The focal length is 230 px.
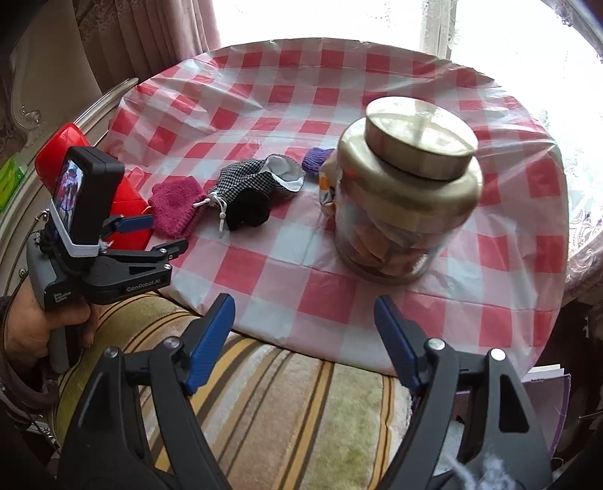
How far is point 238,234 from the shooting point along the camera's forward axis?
0.30 metres

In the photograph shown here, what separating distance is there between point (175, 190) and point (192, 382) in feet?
1.11

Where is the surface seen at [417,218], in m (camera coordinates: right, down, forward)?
(0.080, -0.012, 0.152)

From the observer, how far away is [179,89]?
423 millimetres

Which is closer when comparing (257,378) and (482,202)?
(257,378)

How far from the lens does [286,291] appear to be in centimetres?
25.5

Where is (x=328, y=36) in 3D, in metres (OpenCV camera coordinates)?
(0.060, -0.509, 0.430)

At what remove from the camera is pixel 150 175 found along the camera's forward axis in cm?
40.9

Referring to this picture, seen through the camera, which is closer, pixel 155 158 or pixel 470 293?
pixel 470 293

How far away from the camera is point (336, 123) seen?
1.450ft

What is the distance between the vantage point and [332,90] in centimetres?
46.5

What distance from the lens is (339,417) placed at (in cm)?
13.8

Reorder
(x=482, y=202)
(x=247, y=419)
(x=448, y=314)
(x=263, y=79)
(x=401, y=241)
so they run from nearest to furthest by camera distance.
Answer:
(x=247, y=419)
(x=401, y=241)
(x=448, y=314)
(x=482, y=202)
(x=263, y=79)

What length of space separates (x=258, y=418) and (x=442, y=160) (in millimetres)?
221

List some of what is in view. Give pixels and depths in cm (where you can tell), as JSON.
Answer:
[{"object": "purple box", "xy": [547, 400]}, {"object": "striped cushion", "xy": [283, 407], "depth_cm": 14.0}, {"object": "jar", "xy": [403, 196], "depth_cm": 14.8}]

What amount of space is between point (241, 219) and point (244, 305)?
109 mm

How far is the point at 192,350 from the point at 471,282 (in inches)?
11.88

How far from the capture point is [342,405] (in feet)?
0.49
